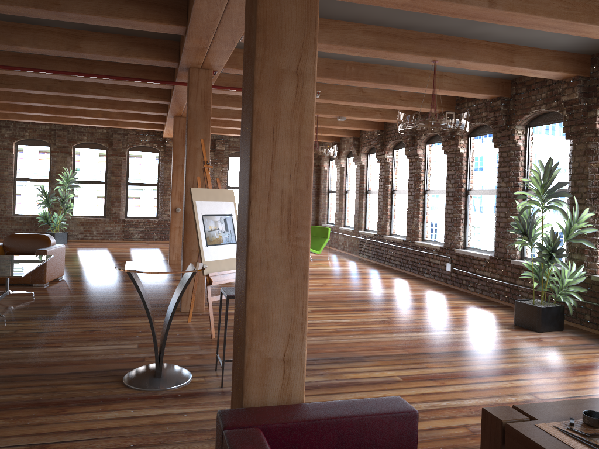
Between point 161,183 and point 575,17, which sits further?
point 161,183

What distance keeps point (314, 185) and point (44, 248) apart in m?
9.83

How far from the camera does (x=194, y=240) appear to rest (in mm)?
6543

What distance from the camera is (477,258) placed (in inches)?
336

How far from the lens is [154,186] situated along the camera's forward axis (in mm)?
15445

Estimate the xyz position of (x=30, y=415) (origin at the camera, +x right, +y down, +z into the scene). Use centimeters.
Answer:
(-178, 142, 342)

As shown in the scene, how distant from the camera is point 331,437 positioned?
215 cm

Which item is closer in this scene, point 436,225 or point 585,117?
point 585,117

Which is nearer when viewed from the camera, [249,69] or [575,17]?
[249,69]

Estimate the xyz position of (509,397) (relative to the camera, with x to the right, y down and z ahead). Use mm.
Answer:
(1640, 1544, 4053)

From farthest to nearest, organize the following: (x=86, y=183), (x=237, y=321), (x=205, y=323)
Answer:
(x=86, y=183), (x=205, y=323), (x=237, y=321)

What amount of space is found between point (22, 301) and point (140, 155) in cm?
903

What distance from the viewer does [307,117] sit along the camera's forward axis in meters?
2.34

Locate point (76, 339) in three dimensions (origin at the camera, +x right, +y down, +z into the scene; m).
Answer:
(-2.24, 1.39, 5.19)

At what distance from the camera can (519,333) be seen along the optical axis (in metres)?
6.08

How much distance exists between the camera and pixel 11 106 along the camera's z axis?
36.7 ft

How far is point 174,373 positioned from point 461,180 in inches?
259

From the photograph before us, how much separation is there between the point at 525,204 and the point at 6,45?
642 cm

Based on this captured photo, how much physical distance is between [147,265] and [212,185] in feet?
38.7

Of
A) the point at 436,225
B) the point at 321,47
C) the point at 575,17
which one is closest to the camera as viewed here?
the point at 575,17

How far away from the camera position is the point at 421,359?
4955 millimetres

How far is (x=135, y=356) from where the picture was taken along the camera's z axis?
15.5ft

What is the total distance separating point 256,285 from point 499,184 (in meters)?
6.67
